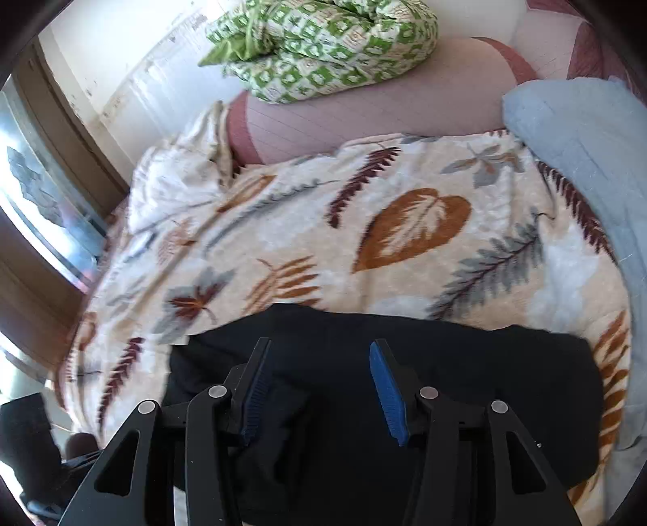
distance from camera to point (356, 77): 352 mm
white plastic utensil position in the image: No white plastic utensil visible
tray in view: Nope
point (221, 120) camera distance: 549 mm
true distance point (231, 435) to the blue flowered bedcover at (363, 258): No blue flowered bedcover visible
camera range to the pink headboard bolster at (384, 109): 411 mm
